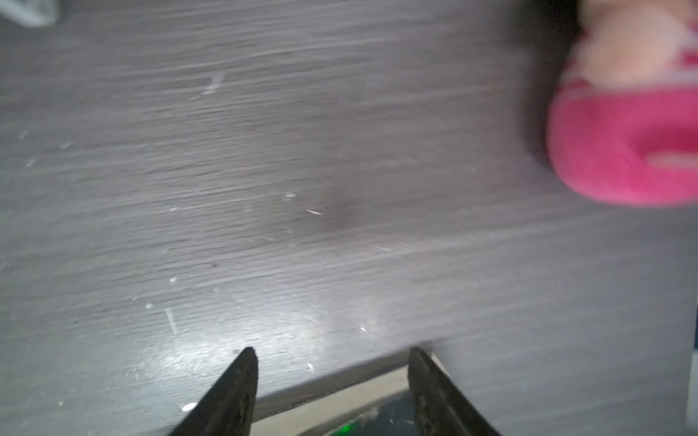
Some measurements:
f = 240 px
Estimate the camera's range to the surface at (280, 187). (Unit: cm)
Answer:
It's 14.9 cm away.
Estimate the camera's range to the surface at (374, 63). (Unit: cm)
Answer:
It's 14.4 cm away.
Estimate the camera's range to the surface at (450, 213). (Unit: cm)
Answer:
It's 15.9 cm away.
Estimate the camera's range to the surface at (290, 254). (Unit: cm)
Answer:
It's 15.4 cm away.
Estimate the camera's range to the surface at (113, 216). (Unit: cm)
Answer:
It's 14.3 cm away.
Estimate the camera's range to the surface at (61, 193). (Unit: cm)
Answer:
It's 14.0 cm away.
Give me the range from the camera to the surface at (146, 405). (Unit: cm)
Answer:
15.8 cm, roughly.
